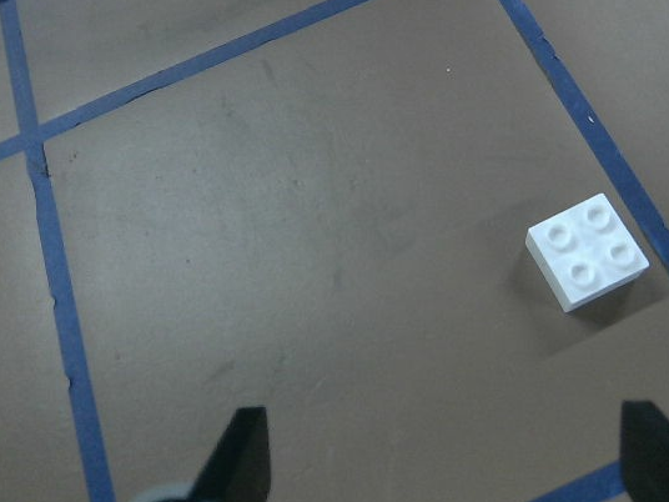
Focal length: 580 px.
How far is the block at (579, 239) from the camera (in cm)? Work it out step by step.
Real span ~ 3.2 cm
Edges: (565, 212), (607, 291)
Span in pixels = sqrt((607 - 565)**2 + (291 - 212)**2) = 89 px
Distance = focal length * real span / span in pixels = 580 * 3.2 / 89 = 20.9 cm
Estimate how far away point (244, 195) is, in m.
0.260
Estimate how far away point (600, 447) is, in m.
0.207
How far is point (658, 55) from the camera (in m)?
0.257
